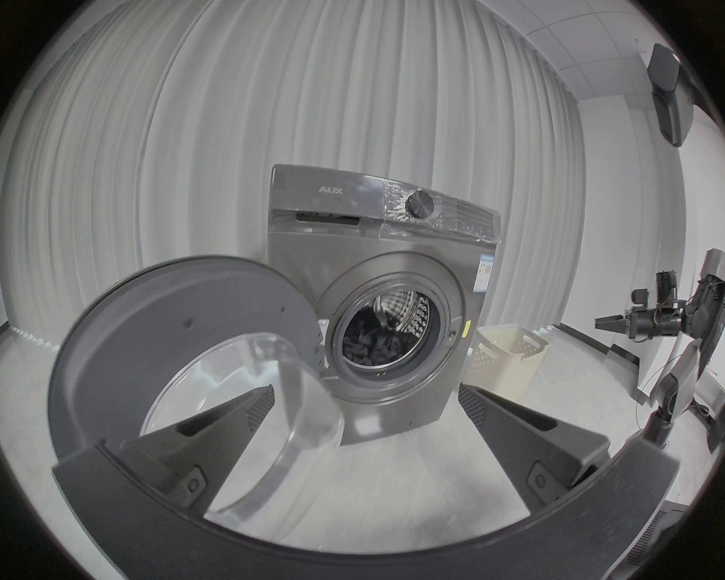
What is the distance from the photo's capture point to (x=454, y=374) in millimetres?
613

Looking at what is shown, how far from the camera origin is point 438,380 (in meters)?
0.597

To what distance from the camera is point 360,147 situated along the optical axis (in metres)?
0.714

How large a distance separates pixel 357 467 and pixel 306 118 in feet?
4.209

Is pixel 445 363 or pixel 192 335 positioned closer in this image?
pixel 192 335

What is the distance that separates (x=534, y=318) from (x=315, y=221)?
6.586 ft

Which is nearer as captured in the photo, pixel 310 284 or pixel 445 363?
pixel 310 284

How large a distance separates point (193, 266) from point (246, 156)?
689 millimetres

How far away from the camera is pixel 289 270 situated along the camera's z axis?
0.360 meters

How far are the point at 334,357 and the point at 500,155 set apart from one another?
1324mm

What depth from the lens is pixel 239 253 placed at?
65.4 cm

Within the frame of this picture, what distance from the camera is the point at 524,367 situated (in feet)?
2.261

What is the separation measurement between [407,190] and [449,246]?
0.167 metres

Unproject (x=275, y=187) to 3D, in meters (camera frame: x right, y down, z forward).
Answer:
(-0.150, -0.178, 0.304)

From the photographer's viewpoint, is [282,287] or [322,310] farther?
[322,310]

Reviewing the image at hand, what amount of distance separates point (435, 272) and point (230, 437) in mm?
479

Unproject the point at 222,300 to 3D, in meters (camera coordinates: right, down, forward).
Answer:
(-0.130, 0.010, 0.160)

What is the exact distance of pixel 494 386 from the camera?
0.702 meters

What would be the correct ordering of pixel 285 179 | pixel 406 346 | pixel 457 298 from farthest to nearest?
pixel 406 346, pixel 457 298, pixel 285 179

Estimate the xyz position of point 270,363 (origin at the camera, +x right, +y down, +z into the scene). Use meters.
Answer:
(-0.106, 0.087, 0.208)

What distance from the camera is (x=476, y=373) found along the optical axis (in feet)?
2.661

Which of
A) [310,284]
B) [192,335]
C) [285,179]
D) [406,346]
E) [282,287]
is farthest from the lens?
[406,346]

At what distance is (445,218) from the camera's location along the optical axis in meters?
0.411
